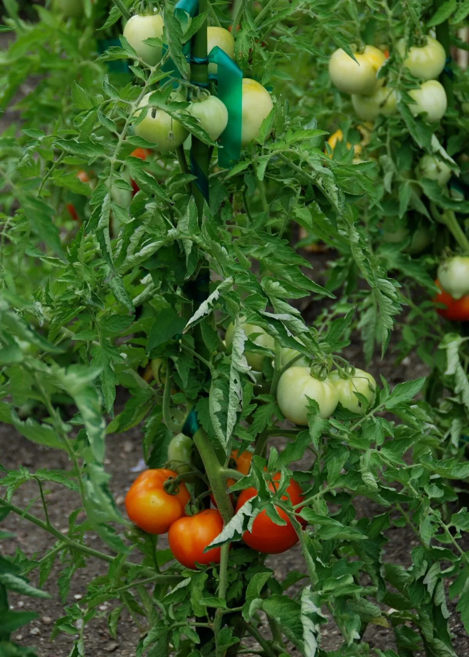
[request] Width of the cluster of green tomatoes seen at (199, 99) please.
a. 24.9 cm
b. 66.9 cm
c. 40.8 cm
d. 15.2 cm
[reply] d
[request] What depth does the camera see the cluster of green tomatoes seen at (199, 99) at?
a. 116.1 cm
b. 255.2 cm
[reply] a
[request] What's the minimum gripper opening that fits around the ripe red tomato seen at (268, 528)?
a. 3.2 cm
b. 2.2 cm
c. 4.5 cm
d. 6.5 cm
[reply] d
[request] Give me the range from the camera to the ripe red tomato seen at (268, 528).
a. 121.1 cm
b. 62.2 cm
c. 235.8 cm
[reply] a
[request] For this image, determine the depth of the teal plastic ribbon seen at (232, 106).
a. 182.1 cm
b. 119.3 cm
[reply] b
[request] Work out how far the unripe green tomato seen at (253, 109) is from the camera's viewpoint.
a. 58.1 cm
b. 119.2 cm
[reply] b
